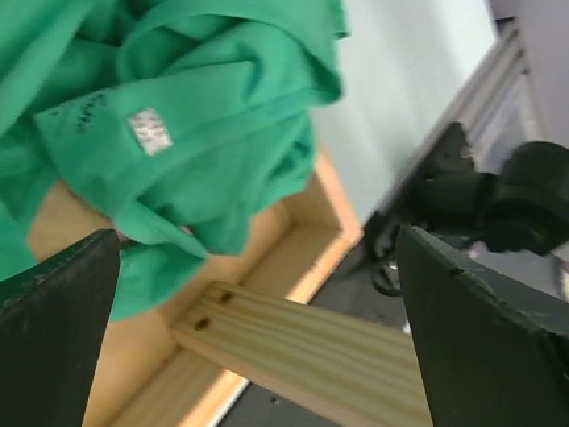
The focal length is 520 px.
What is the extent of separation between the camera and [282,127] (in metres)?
0.282

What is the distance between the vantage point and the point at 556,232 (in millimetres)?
415

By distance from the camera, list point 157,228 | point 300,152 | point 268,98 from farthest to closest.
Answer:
1. point 300,152
2. point 268,98
3. point 157,228

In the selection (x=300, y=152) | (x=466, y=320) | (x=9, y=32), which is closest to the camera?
(x=466, y=320)

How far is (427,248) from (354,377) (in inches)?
4.86

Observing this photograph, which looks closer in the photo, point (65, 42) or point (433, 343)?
point (433, 343)

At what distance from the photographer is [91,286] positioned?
0.417ft

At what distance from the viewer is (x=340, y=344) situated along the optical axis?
254 mm

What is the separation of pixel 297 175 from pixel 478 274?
8.18 inches

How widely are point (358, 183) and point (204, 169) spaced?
0.231m

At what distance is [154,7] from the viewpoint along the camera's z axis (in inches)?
9.56

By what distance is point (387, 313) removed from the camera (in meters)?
0.492

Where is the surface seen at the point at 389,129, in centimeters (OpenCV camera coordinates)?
(9.9, -7.9, 48.6)

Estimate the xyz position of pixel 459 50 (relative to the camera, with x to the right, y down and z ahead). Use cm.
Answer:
(19.6, -18.3, 57.3)

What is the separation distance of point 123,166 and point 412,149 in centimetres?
36.4

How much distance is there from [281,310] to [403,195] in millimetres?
245

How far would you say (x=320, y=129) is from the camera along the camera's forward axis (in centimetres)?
41.8

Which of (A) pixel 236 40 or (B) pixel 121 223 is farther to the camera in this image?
(A) pixel 236 40

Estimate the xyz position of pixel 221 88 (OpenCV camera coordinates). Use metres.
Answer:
(-0.030, -0.061, 0.246)

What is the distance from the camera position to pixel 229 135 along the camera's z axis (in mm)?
253

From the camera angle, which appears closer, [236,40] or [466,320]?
[466,320]

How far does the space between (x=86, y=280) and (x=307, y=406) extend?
0.157m

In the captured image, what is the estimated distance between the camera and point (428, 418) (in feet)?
0.666
